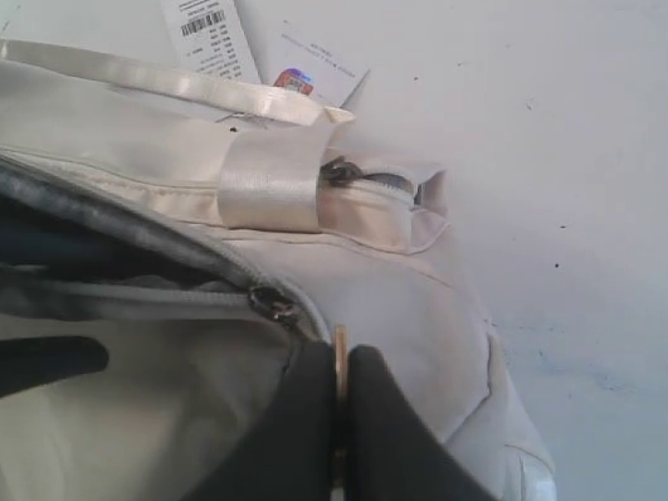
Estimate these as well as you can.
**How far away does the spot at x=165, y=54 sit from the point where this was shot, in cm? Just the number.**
41.3

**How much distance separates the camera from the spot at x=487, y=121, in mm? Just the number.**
368

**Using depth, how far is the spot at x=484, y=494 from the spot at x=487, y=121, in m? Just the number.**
0.321

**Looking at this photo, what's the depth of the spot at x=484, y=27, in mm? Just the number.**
380

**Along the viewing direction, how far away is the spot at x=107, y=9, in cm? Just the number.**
42.7

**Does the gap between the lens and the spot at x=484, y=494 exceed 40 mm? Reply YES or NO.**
YES

